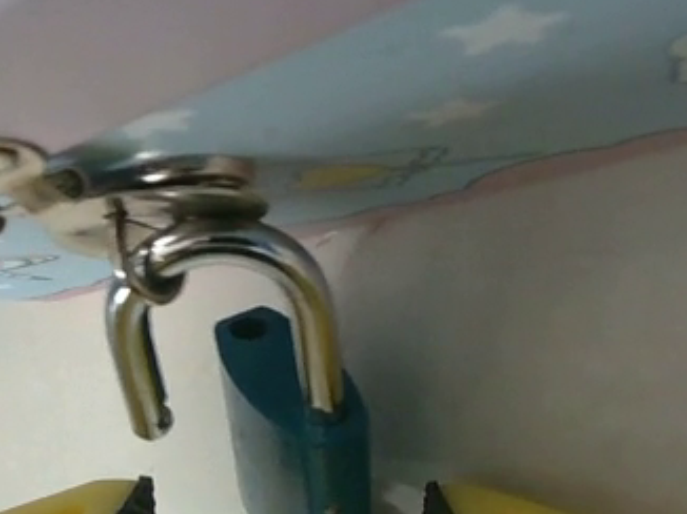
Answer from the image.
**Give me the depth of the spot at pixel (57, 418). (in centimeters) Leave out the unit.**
14.7

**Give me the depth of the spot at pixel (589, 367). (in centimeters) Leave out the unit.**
9.3

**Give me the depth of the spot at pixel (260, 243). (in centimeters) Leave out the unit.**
7.6

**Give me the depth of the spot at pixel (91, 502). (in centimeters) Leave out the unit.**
8.3

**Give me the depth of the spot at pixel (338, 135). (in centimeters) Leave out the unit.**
6.8

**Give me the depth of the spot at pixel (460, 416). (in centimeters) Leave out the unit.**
10.1

